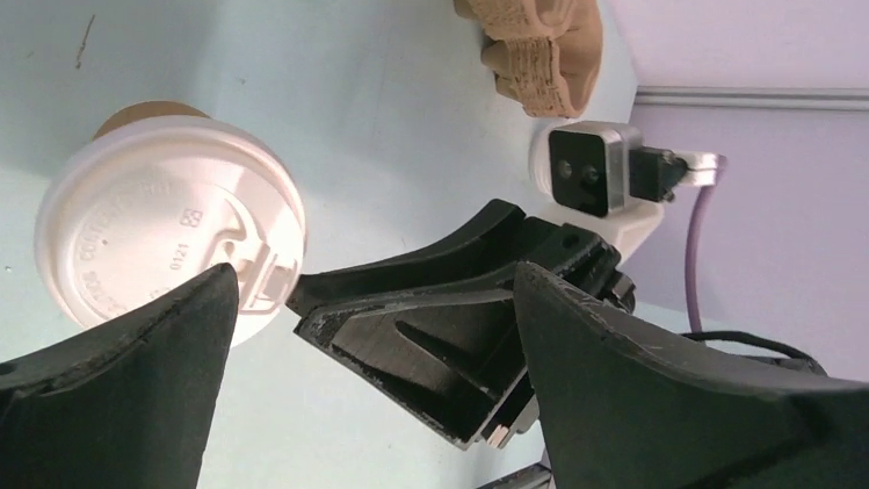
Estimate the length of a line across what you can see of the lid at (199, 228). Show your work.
Real span ~ 8.1 cm
Edge pixels: (39, 209), (304, 242)
Apparent span = sqrt((304 - 39)**2 + (242 - 209)**2) = 267 px
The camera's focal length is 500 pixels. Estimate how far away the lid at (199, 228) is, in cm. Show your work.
Distance from the camera = focal length * real span / apparent span = 500 * 8.1 / 267 = 15.2 cm
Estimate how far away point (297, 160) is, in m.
0.329
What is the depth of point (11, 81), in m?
0.205
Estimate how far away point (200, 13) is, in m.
0.261
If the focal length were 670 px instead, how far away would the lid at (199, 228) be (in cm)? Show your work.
Distance from the camera = focal length * real span / apparent span = 670 * 8.1 / 267 = 20.3 cm
